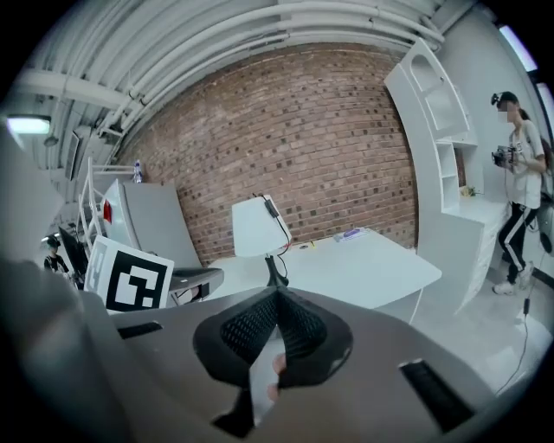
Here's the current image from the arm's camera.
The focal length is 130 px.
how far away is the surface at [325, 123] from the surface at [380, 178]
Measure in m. 0.596 meters
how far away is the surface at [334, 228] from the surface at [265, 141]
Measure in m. 0.852 meters
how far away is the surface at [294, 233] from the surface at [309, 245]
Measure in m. 0.217 meters
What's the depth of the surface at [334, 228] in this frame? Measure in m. 0.970 meters
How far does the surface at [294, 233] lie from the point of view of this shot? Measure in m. 1.016 meters
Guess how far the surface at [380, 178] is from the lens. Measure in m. 0.842 meters
